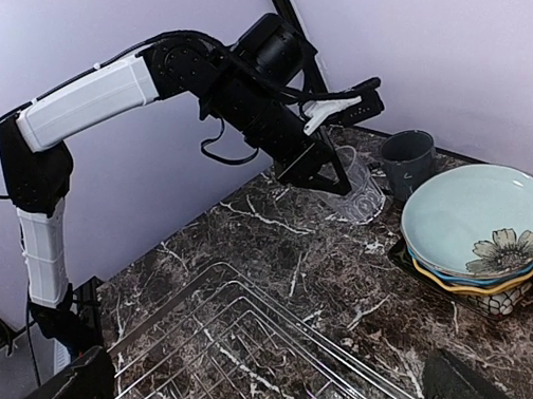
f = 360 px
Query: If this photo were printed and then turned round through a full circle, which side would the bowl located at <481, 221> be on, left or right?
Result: right
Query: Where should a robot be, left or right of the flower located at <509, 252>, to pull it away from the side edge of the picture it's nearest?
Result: left
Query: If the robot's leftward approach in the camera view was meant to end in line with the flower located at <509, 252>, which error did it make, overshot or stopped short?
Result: overshot
